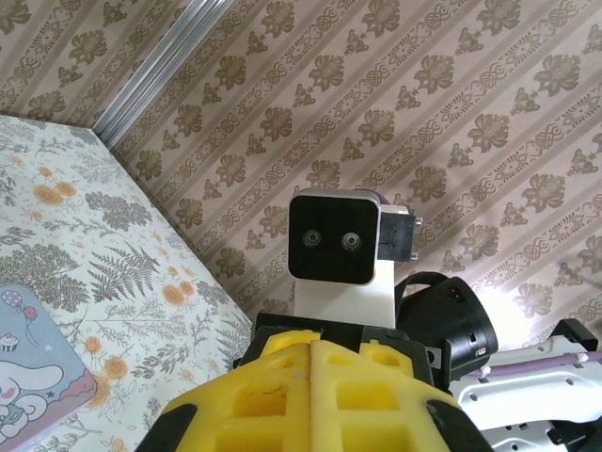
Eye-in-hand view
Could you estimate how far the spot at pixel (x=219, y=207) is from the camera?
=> 77.7 cm from the camera.
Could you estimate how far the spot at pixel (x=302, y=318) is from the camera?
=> 17.1 cm from the camera.
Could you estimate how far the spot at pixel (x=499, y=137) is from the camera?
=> 63.8 cm from the camera.
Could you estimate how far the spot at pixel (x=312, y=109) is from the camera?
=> 70.6 cm from the camera.
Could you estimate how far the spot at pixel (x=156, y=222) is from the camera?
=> 71.3 cm from the camera.
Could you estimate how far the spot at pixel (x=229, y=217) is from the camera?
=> 77.4 cm from the camera.
